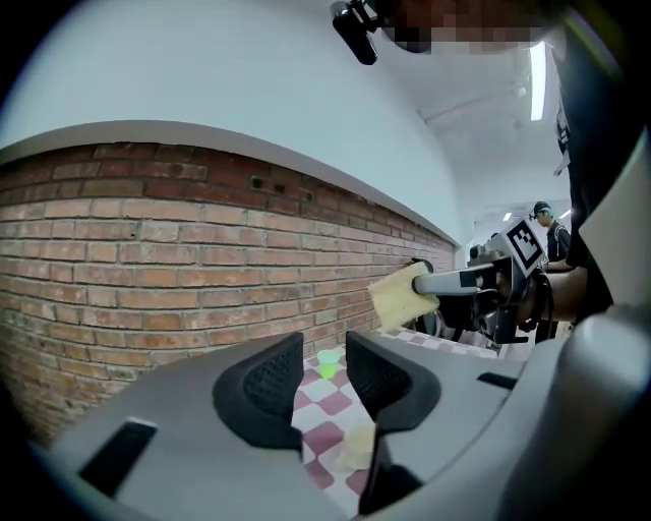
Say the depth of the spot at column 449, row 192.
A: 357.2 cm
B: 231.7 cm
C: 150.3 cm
C

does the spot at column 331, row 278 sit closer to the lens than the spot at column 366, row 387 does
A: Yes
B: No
B

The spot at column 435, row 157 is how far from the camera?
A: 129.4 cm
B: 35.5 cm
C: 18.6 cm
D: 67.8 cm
A

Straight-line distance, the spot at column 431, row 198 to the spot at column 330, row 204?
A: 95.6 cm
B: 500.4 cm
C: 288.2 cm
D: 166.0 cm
A

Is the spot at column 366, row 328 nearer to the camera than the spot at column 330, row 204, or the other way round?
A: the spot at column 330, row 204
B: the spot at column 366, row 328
A

